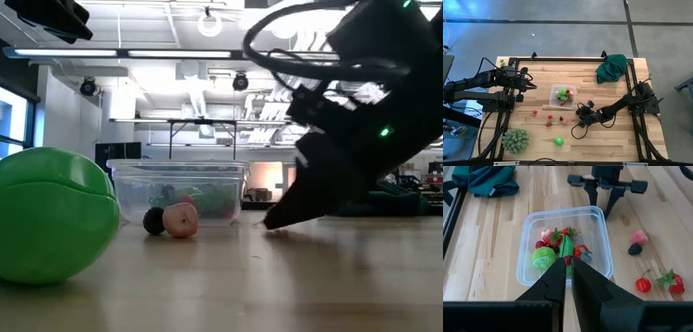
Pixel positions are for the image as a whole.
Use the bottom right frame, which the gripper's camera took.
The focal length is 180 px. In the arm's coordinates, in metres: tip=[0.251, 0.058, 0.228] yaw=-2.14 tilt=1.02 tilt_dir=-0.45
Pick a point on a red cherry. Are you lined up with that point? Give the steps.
Red cherry: pixel (642, 284)
Spot straight below the gripper: (589, 330)
Gap right in the picture ≈ 0.103 m
Gap up in the picture ≈ 0.069 m
Picture right, in the arm's axes = (cos(yaw), sin(yaw)) = (cos(-2.14), sin(-2.14)) = (-0.539, -0.842)
Picture up, in the arm's axes = (-sin(yaw), cos(yaw)) = (0.842, -0.539)
Move = gap right × picture right + gap up × picture up = 0.103 × (-0.539, -0.842) + 0.069 × (0.842, -0.539) = (0.003, -0.124) m
Target = tip + move = (0.251, 0.058) + (0.003, -0.124) = (0.254, -0.066) m
Length of the move = √(0.003² + (-0.124)²) = 0.124 m
Lined up (within 0.02 m)? 0.124 ≥ 0.02, so no
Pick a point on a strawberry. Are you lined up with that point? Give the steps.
Strawberry: pixel (673, 283)
Spot straight below the gripper: (589, 330)
Gap right in the picture ≈ 0.153 m
Gap up in the picture ≈ 0.066 m
Picture right, in the arm's axes = (cos(yaw), sin(yaw)) = (cos(-2.14), sin(-2.14)) = (-0.539, -0.842)
Picture up, in the arm's axes = (-sin(yaw), cos(yaw)) = (0.842, -0.539)
Move = gap right × picture right + gap up × picture up = 0.153 × (-0.539, -0.842) + 0.066 × (0.842, -0.539) = (-0.027, -0.164) m
Target = tip + move = (0.251, 0.058) + (-0.027, -0.164) = (0.224, -0.106) m
Length of the move = √((-0.027)² + (-0.164)²) = 0.166 m
Lined up (within 0.02 m)? 0.166 ≥ 0.02, so no
